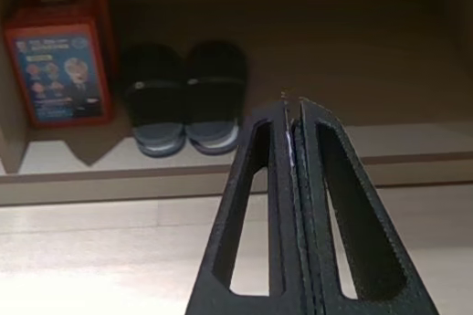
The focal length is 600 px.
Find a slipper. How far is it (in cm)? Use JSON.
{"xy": [215, 66], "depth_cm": 106.1}
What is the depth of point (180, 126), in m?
0.954
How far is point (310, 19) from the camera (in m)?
1.212
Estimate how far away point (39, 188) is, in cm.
94.8
